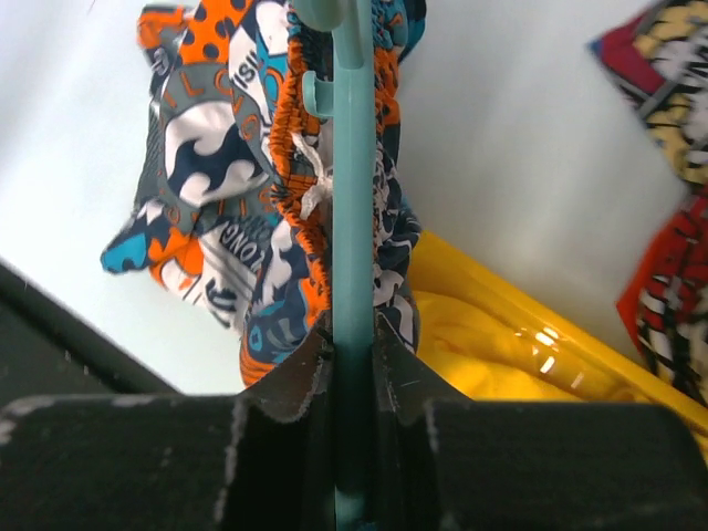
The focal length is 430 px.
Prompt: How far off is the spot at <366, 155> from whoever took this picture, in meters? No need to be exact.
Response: It's about 0.12 meters away.

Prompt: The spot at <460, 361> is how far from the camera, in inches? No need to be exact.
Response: Estimated at 13 inches.

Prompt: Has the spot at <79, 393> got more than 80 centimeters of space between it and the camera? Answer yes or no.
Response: no

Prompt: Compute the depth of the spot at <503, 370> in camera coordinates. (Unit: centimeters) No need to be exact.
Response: 32 centimeters or so.

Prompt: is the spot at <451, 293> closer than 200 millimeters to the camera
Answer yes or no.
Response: no

